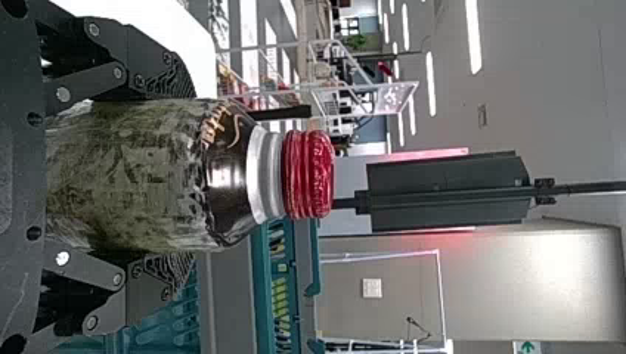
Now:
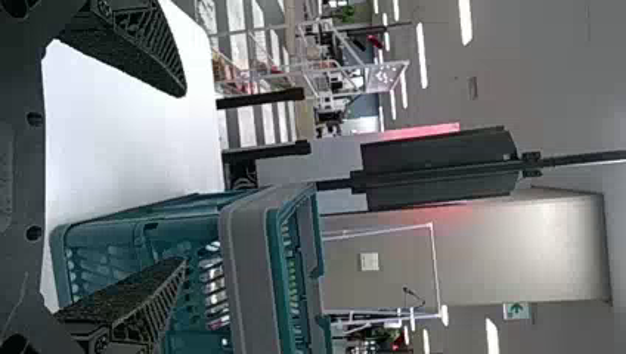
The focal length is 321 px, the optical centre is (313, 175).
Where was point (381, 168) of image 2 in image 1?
[387, 189]
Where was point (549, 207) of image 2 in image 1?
[563, 238]
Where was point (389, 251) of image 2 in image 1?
[393, 278]
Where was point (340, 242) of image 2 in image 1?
[342, 266]
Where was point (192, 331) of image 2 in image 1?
[156, 346]
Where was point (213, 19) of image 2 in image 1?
[226, 39]
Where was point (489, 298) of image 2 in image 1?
[498, 334]
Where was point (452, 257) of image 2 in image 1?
[459, 287]
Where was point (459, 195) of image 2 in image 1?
[469, 221]
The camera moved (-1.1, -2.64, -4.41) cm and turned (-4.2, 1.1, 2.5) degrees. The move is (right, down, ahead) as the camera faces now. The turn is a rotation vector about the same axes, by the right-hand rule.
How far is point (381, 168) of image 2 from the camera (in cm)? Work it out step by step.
In image 1: (387, 189)
Lens distortion: small
Corrected for the turn = (387, 189) rotated by (4.2, -1.1, -2.5) degrees = (381, 162)
Disparity in y = 162 - 168 = -6 px, too small to triangulate
Depth by eye ≈ 153.2 cm
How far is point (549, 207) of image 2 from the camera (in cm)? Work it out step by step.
In image 1: (563, 238)
Lens distortion: small
Corrected for the turn = (563, 238) rotated by (4.2, -1.1, -2.5) degrees = (553, 203)
Disparity in x = 553 - 549 = 4 px, too small to triangulate
Depth by eye ≈ 212.0 cm
